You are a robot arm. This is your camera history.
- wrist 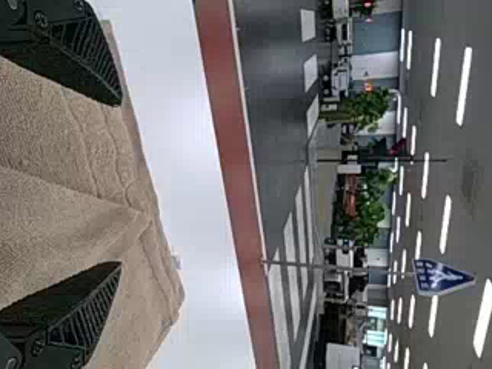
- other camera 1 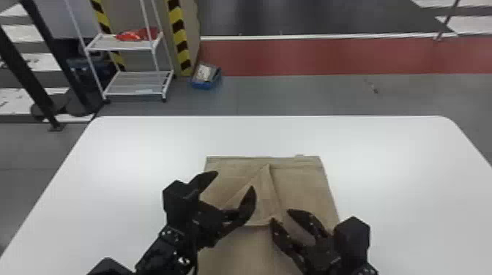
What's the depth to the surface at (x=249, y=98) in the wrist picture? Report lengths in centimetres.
approx. 337 centimetres
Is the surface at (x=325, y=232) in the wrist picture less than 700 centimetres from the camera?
no
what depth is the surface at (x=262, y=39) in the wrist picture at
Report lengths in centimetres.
approx. 374 centimetres
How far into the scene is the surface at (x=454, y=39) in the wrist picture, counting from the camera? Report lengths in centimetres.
approx. 616 centimetres
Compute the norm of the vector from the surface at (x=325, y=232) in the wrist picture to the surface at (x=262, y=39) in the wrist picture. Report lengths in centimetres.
approx. 677 centimetres
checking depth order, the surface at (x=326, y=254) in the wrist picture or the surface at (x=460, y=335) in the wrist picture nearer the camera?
the surface at (x=460, y=335) in the wrist picture
